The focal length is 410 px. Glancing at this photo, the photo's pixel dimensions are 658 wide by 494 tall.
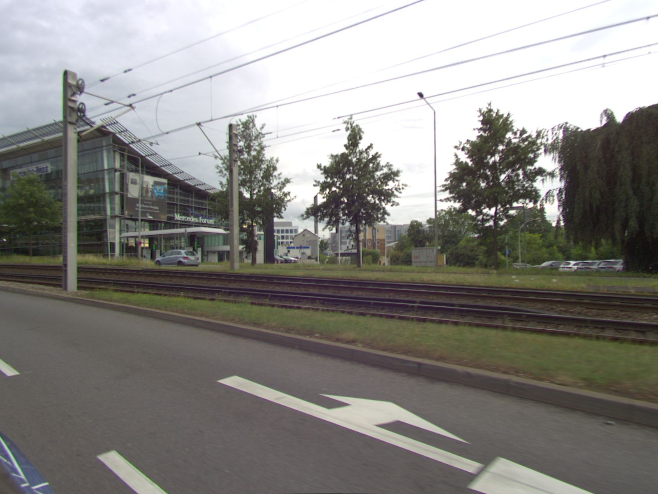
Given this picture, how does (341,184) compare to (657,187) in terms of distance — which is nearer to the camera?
(657,187)

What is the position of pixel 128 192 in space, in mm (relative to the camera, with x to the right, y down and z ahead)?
(-33067, -8863, 68164)

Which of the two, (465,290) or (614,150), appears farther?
(614,150)

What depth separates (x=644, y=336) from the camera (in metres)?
7.16

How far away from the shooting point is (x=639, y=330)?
7453 mm

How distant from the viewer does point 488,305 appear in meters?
9.82

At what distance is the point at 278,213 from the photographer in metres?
36.9

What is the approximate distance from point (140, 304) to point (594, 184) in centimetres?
2376

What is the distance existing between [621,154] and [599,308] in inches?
722

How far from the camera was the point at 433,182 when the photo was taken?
2867cm

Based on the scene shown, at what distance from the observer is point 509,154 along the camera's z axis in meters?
25.5

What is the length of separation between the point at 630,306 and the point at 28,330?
12525 mm

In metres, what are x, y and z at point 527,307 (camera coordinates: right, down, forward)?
(4.68, 1.39, 9.65)

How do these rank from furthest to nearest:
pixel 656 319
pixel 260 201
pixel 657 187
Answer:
pixel 260 201, pixel 657 187, pixel 656 319

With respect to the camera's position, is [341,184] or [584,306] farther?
[341,184]

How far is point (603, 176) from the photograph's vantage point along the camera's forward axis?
2373 centimetres

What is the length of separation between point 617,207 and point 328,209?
17.8 m

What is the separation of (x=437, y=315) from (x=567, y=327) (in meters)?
2.66

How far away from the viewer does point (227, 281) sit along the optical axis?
1674 centimetres

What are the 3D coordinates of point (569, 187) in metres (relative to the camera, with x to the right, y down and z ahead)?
(14.73, -3.52, 25.01)

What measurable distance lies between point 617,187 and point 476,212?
25.2 feet

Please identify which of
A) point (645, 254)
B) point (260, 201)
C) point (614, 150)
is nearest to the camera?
point (614, 150)

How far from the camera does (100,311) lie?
1032 centimetres
